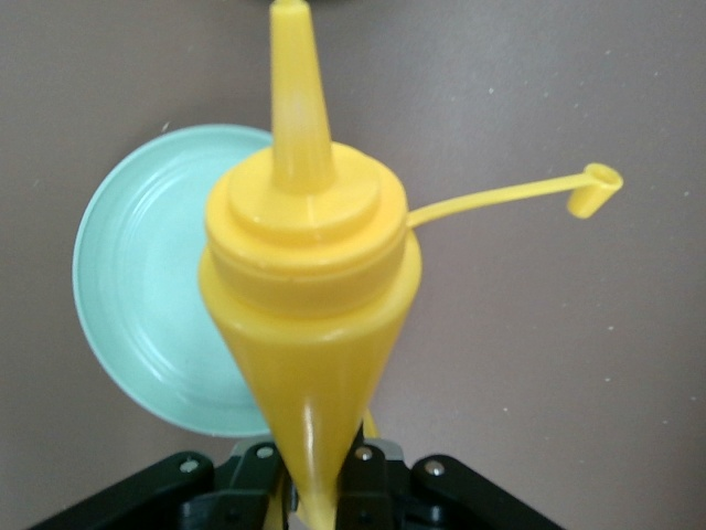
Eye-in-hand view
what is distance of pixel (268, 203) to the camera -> Approximately 6.9cm.
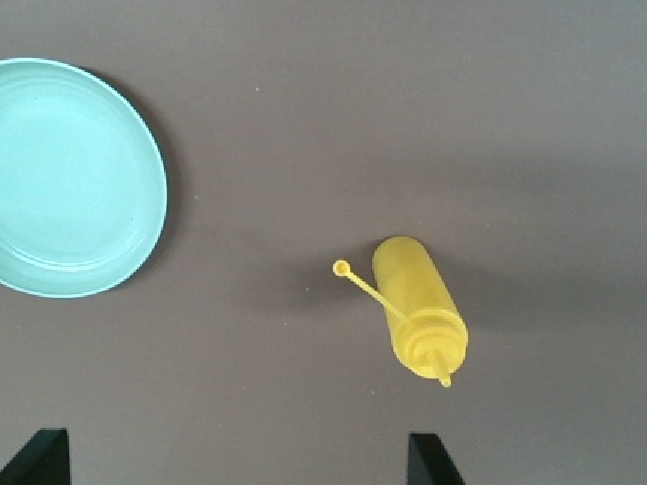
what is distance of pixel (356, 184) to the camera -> Approximately 48.0cm.
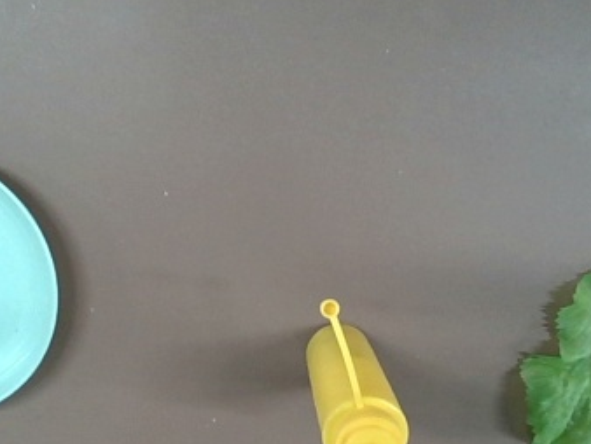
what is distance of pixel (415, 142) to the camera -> Approximately 48.4cm.
